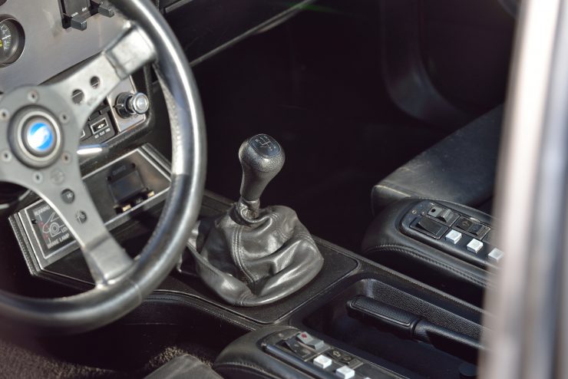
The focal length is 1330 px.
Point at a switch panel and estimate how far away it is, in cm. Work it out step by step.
Position in the image: (452, 233)
Edges: (406, 213), (502, 255)
Span in pixels = sqrt((502 - 406)**2 + (255 - 213)**2) = 105 px
True span ~ 11.8 cm
Depth = focal length * true span / span in pixels = 1330 * 11.8 / 105 = 149.5 cm
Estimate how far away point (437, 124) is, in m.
2.045
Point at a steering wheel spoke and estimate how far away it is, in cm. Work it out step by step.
Position in the image: (84, 225)
Edges: (58, 169), (118, 277)
Span in pixels = sqrt((118 - 58)**2 + (277 - 169)**2) = 124 px
True span ~ 11.0 cm
Depth = focal length * true span / span in pixels = 1330 * 11.0 / 124 = 118.0 cm
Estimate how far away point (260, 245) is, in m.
1.473
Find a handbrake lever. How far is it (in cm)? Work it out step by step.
Position in the image: (413, 327)
Edges: (347, 301), (477, 352)
Span in pixels = sqrt((477 - 347)**2 + (352 - 301)**2) = 140 px
True span ~ 14.9 cm
Depth = focal length * true span / span in pixels = 1330 * 14.9 / 140 = 141.6 cm
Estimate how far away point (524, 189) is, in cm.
86.5
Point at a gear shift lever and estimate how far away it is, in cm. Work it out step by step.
Position in the image: (255, 238)
Edges: (250, 306), (261, 134)
Span in pixels = sqrt((261 - 250)**2 + (306 - 134)**2) = 172 px
True span ~ 19.0 cm
Depth = focal length * true span / span in pixels = 1330 * 19.0 / 172 = 146.9 cm
